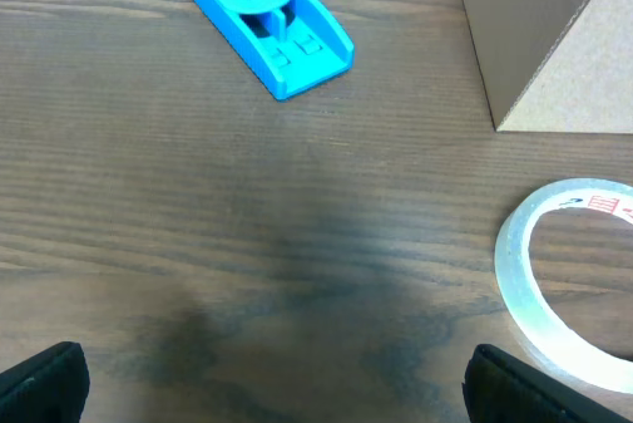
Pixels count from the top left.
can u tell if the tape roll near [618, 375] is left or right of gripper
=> right
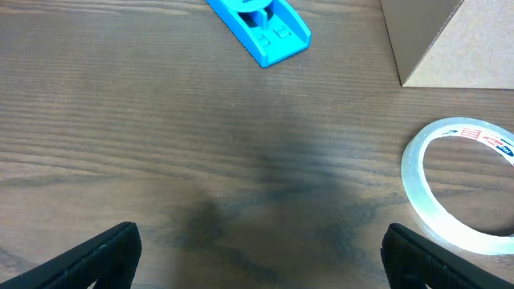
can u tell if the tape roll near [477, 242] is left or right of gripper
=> right
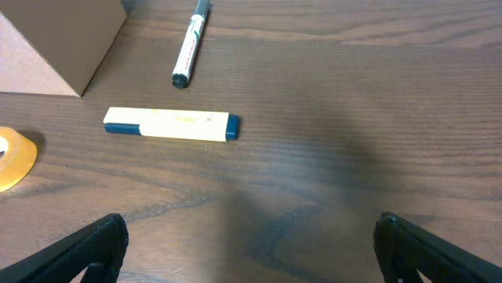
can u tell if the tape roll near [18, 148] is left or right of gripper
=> left
